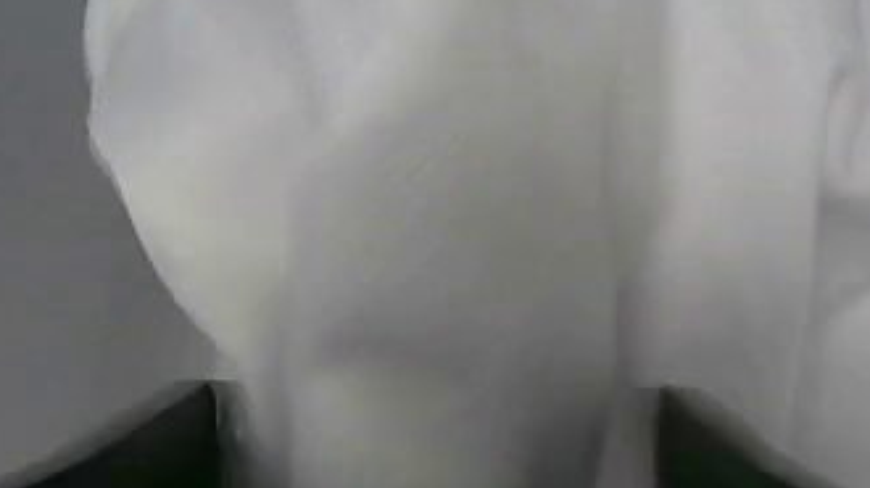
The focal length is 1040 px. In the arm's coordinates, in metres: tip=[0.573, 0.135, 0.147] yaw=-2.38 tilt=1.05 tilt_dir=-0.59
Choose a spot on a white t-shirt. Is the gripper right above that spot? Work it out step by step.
White t-shirt: at (752, 178)
Where the gripper would land: (433, 408)
Gap right in the image: about 0.044 m
Gap up in the image: about 0.036 m
Image right, in the arm's axes = (cos(yaw), sin(yaw)) = (cos(-2.38), sin(-2.38)) = (-0.724, -0.690)
Image up, in the arm's axes = (-sin(yaw), cos(yaw)) = (0.690, -0.724)
Move = gap right * image right + gap up * image up = 0.044 * (-0.724, -0.690) + 0.036 * (0.690, -0.724) = (-0.007, -0.056) m
Goal = tip + move = (0.573, 0.135) + (-0.007, -0.056) = (0.566, 0.079) m
Distance to move = sqrt((-0.007)^2 + (-0.056)^2) = 0.056 m
Lined up (within 0.02 m)? 0.056 >= 0.02, so no
